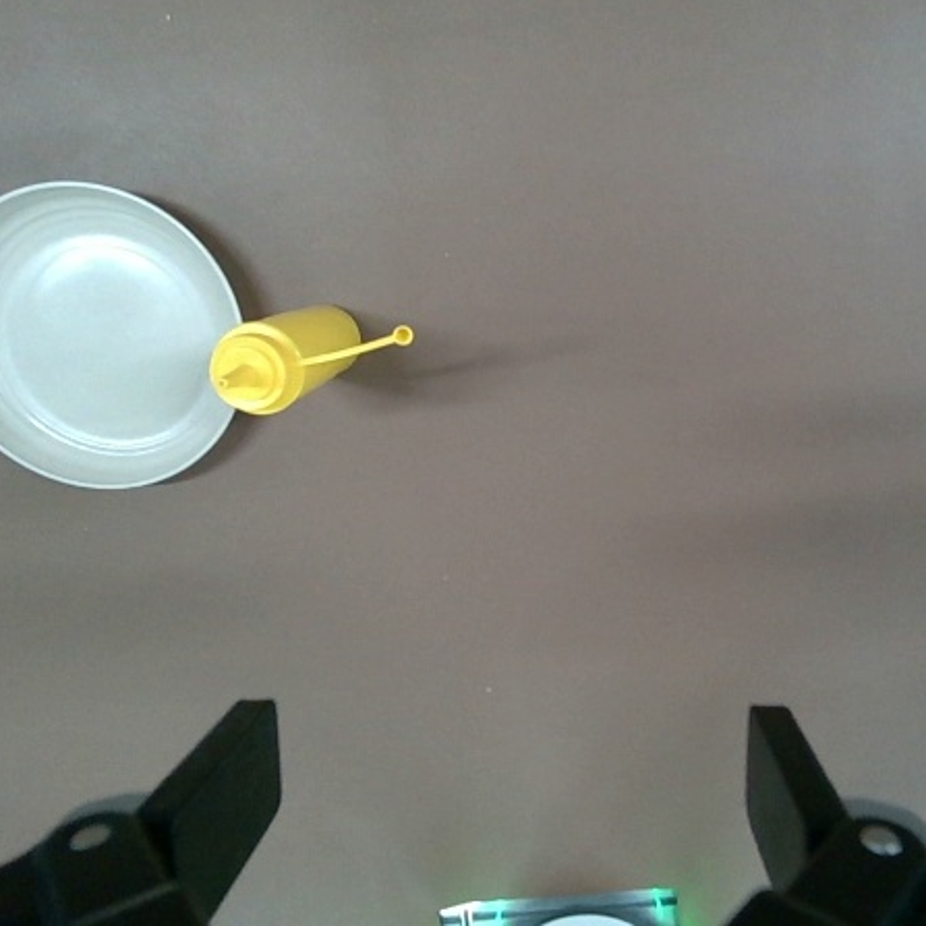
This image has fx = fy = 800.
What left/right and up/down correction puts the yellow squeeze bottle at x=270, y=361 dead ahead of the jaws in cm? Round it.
14 centimeters left, 7 centimeters up
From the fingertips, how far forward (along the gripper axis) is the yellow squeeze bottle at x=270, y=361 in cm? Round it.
24 centimeters
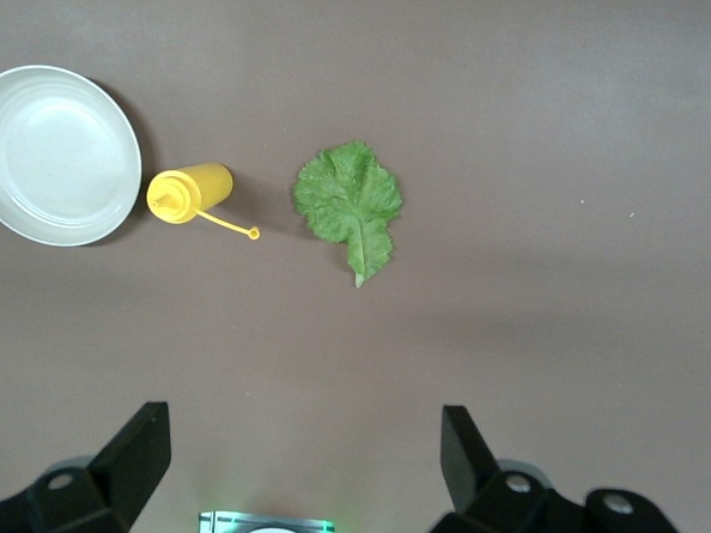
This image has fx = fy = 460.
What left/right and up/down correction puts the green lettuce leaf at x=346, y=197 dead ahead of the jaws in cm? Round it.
2 centimeters right, 7 centimeters up
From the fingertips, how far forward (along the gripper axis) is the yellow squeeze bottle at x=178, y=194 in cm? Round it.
25 centimeters
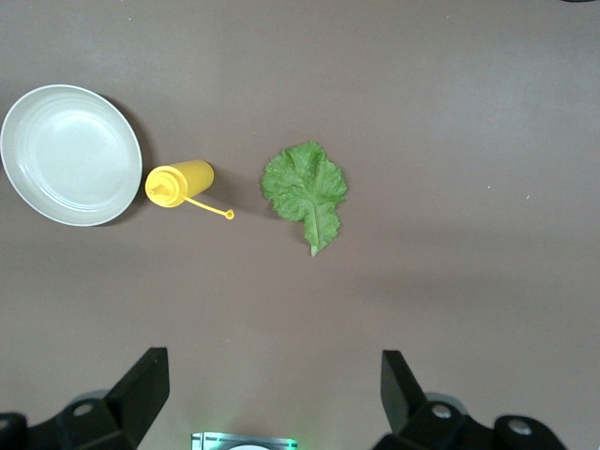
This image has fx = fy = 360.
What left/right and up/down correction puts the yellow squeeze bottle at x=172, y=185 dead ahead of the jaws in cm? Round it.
13 centimeters left, 8 centimeters up
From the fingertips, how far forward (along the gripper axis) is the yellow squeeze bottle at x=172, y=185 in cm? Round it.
25 centimeters
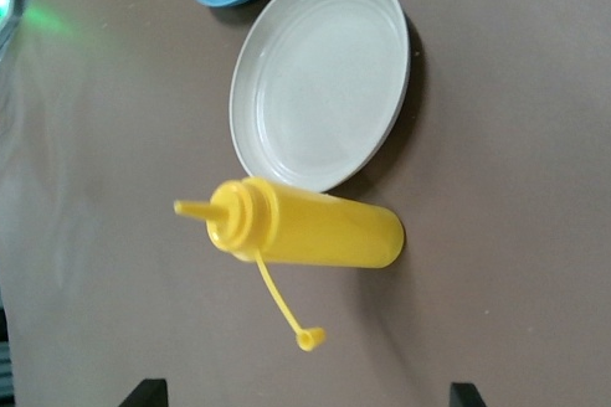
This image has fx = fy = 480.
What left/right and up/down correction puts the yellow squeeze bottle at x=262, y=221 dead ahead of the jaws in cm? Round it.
3 centimeters left, 5 centimeters up
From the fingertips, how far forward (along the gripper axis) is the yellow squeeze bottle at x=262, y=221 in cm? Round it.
9 centimeters
